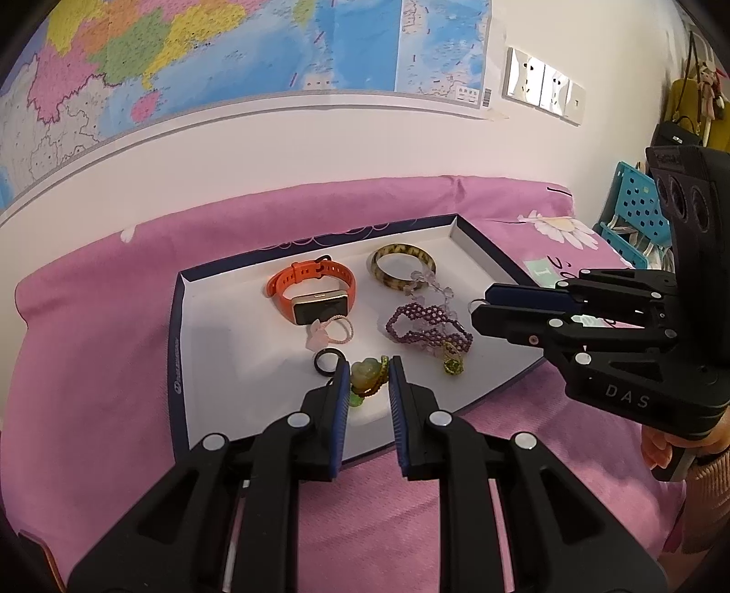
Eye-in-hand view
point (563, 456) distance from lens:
14.0 cm
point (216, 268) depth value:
22.2 cm
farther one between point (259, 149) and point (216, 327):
point (259, 149)
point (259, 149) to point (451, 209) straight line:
26.9 cm
